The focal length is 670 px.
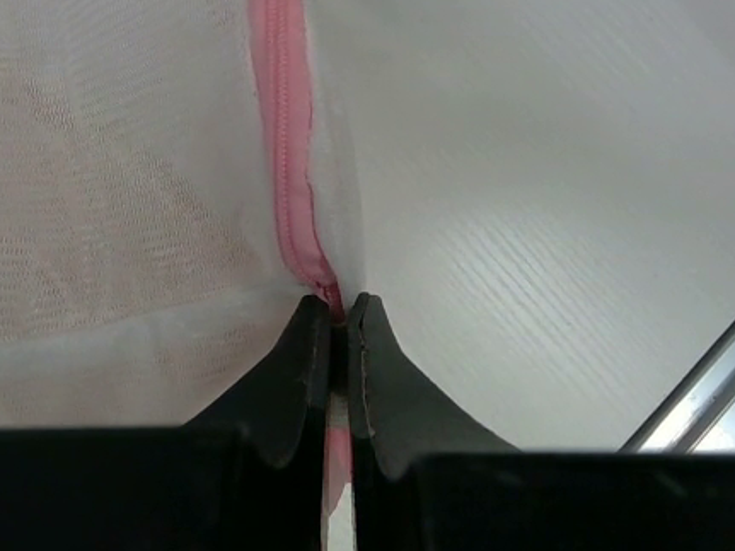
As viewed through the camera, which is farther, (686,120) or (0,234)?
(686,120)

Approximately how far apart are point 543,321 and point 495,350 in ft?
0.085

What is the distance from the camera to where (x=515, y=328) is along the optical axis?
302 mm

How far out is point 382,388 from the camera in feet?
0.306

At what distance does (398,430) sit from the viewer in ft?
0.254

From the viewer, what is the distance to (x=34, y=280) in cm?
22.2

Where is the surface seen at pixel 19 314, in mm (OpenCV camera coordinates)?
(-117, 13, 220)

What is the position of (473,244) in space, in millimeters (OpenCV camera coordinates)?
(47, -14, 301)

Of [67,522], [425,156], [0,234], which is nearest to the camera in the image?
[67,522]

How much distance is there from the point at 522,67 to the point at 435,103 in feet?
0.154

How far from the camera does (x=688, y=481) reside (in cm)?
3.4

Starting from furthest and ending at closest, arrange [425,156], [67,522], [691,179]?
[691,179]
[425,156]
[67,522]

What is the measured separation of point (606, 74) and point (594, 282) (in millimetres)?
101

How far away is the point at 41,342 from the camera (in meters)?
0.221

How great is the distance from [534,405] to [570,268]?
63 mm

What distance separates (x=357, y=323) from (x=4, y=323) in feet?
0.502

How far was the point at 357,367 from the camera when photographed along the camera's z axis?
0.101 m

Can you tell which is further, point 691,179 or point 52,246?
point 691,179

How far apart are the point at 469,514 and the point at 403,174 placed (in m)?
0.271

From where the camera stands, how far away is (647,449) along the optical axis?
3.5 centimetres

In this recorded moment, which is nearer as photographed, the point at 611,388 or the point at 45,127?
the point at 45,127

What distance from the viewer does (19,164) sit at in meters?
0.226

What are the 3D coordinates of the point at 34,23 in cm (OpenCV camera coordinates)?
(-12.4, -9.4, 23.4)
